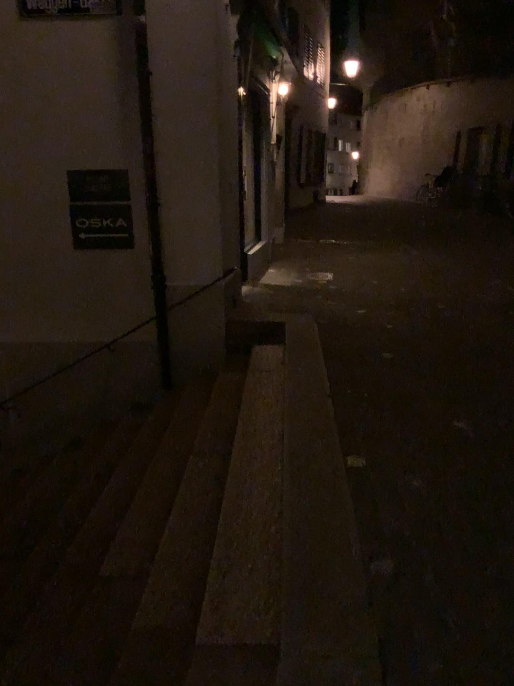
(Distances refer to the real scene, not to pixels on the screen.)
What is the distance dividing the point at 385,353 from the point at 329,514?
2.26 metres

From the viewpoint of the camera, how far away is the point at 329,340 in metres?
4.70

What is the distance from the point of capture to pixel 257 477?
2.95 metres

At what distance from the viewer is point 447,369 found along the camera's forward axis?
4055 mm

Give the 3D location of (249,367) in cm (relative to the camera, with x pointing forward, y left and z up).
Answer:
(491, 6, -27)

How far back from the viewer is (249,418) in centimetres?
377

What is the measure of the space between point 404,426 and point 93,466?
8.70ft

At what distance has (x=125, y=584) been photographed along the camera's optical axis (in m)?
2.67

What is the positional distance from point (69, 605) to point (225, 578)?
0.98 metres

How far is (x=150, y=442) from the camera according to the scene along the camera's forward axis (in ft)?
14.3

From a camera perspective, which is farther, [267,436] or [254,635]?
[267,436]

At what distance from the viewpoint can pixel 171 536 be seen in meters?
2.81

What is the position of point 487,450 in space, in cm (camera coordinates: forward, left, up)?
(289, -118, -59)

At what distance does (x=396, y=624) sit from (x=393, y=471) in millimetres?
957

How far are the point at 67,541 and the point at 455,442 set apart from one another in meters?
2.39

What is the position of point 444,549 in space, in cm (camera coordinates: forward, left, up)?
(211, -70, -80)

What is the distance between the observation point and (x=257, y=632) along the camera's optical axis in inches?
76.3

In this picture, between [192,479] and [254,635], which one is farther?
[192,479]

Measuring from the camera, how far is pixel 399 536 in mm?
2184

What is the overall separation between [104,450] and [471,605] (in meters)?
3.59
